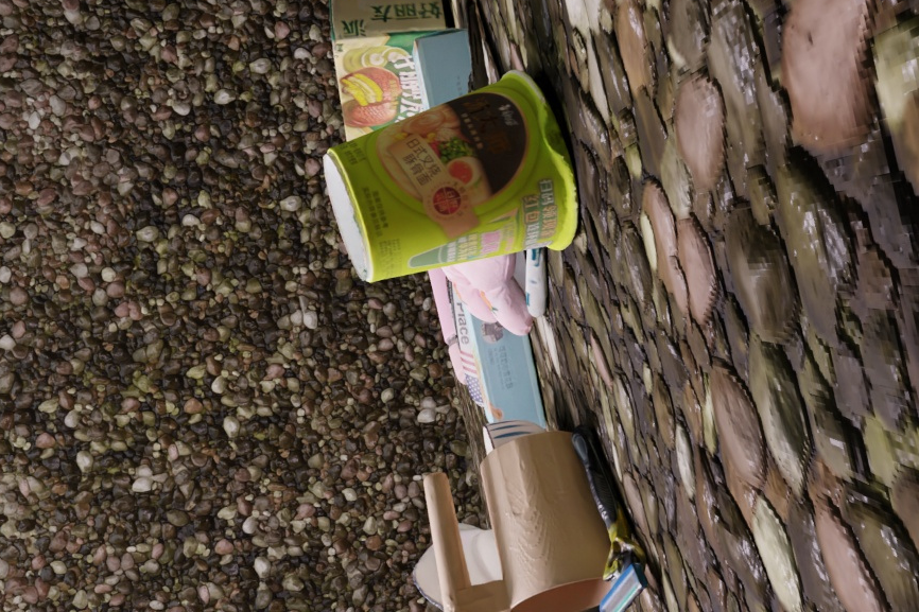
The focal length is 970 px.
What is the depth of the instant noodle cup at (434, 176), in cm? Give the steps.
Endpoints: (339, 232), (566, 147)
Real span ≈ 14.1 cm
Apparent span = √((566 − 339)² + (232 − 147)²) = 242 px
Distance = focal length × real span ÷ apparent span = 970 × 14.1 ÷ 242 = 56.5 cm
